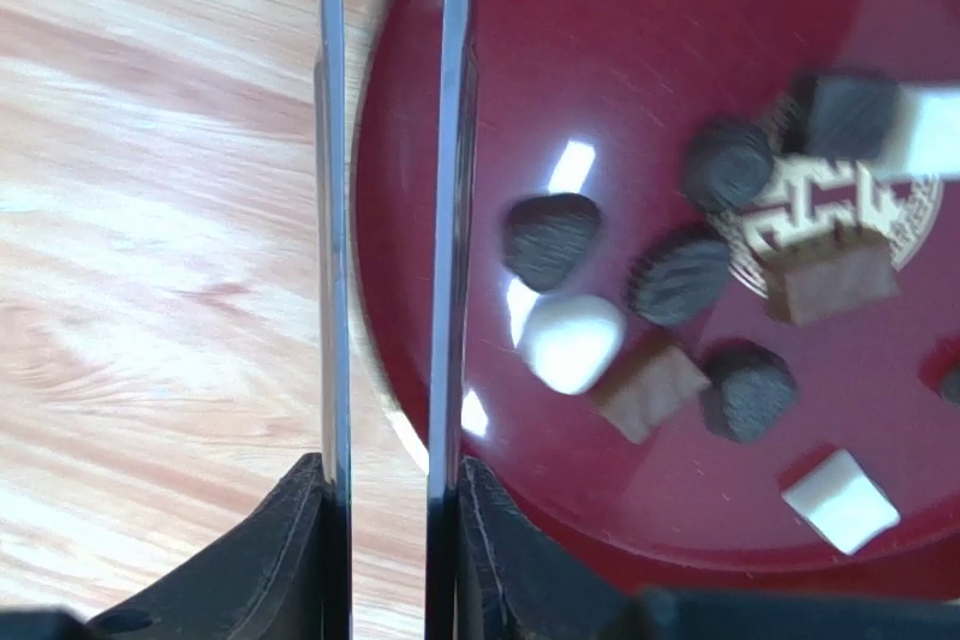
**Question:** Counting pixel columns from the left edge, does the dark red plate located at x=639, y=45 come after the middle column?
**Answer:** yes

**Question:** If the camera had to dodge the dark red plate located at x=639, y=45, which way should it dodge, left or right?
**Answer:** left

